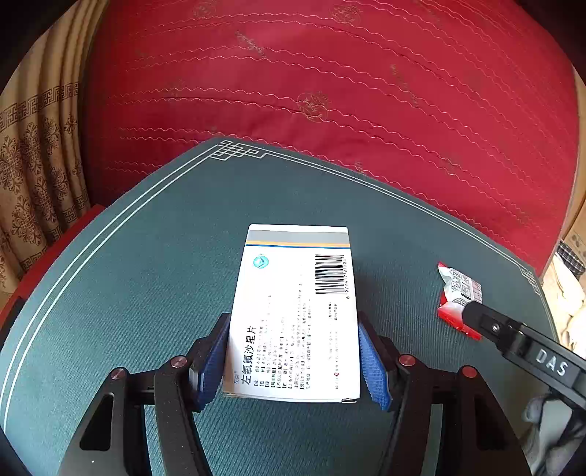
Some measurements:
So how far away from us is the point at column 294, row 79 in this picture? It's 336 mm away.
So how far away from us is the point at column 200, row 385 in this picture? It's 69 mm away.
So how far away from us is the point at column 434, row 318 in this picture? It's 175 mm away.
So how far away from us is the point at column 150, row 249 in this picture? It's 163 mm away.
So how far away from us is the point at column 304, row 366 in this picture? It's 99 mm away.
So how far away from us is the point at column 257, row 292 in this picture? It's 123 mm away.
